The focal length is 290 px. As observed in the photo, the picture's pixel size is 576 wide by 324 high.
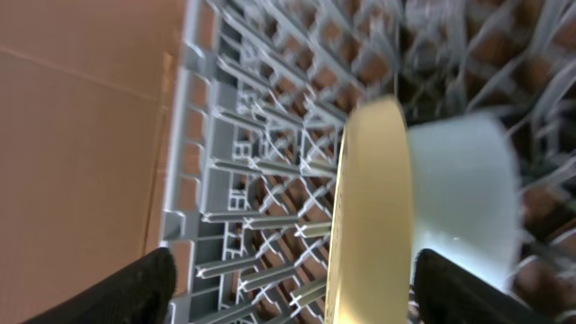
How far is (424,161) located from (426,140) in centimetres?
1.4

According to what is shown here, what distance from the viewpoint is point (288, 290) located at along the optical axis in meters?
0.329

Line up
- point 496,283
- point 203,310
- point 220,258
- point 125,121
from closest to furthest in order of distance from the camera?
point 496,283, point 203,310, point 220,258, point 125,121

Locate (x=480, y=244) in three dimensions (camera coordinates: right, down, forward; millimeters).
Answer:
(92, 39, 140)

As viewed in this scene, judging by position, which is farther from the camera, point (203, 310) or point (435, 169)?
point (203, 310)

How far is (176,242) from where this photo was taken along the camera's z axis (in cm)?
31.6

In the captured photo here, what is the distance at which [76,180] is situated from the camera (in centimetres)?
40.5

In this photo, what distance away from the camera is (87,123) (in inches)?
16.28

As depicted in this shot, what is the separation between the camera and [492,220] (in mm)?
139

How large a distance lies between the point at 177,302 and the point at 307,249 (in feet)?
0.497

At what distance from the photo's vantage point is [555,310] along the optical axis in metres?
0.206

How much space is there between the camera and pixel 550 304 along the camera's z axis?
20.9 centimetres

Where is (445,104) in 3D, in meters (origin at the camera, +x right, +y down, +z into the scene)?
(0.135, -0.050, 0.253)

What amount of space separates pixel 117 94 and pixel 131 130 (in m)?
0.058

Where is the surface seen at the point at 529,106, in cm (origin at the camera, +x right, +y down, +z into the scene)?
(18.5, -4.3, 22.3)

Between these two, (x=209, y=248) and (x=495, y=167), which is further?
(x=209, y=248)

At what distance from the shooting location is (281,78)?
1.178 ft

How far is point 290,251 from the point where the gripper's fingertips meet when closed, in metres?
0.245

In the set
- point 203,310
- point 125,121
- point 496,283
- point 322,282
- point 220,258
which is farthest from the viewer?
point 125,121

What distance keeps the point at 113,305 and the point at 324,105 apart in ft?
0.720

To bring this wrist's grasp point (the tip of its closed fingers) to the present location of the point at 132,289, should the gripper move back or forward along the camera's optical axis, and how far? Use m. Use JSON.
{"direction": "back", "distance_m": 0.021}

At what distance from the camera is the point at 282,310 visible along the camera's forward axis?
0.321m

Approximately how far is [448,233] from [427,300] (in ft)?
0.234

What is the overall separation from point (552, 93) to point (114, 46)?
1.731 ft

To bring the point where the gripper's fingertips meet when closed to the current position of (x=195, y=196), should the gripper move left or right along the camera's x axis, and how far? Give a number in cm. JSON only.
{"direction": "left", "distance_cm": 10.8}

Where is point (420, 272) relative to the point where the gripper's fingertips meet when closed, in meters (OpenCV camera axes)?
(0.042, 0.001, -0.004)

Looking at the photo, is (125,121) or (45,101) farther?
(125,121)
